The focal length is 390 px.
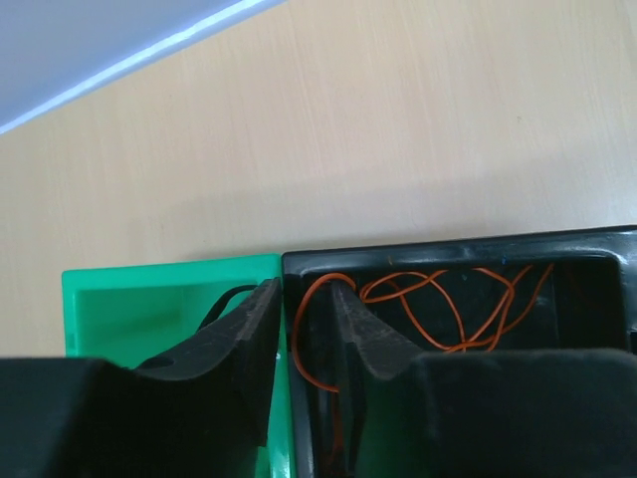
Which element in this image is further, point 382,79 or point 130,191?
point 130,191

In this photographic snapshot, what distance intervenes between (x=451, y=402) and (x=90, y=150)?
32.9 cm

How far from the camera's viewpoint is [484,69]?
0.20 meters

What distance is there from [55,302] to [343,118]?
263 mm

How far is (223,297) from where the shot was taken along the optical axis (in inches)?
8.93

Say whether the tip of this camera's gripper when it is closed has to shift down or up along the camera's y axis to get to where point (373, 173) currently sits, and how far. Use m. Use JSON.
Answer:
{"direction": "up", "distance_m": 0.055}

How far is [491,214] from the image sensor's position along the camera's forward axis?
7.69 inches

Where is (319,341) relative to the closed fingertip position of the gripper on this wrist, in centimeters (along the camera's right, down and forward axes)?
(0.5, 2.1, -0.1)

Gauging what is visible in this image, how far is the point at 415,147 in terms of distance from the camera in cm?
20.9

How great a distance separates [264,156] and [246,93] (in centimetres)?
4.3

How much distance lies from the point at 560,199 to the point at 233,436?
0.18 meters

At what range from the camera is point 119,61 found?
0.28 meters

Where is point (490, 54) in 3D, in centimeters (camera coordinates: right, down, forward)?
(8.6, -9.7, 19.6)

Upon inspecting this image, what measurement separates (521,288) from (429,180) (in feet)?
0.23

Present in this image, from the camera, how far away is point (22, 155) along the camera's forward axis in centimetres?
31.7

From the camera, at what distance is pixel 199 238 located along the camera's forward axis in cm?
25.6

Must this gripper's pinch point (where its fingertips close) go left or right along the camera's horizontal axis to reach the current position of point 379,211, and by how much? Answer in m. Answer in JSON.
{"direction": "right", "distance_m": 0.038}

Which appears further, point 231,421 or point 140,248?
point 140,248

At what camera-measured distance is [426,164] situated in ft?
0.68

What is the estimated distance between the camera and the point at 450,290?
0.19 metres

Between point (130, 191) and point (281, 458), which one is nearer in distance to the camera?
point (281, 458)

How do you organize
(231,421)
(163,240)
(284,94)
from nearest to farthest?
1. (231,421)
2. (284,94)
3. (163,240)

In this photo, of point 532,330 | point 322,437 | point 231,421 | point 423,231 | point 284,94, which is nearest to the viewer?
point 231,421

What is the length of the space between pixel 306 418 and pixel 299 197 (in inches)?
5.02

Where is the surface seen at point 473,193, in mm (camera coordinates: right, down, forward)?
(78, -26, 198)

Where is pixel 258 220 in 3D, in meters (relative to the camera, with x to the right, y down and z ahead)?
(-0.039, -0.015, 0.241)

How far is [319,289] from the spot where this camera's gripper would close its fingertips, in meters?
0.006
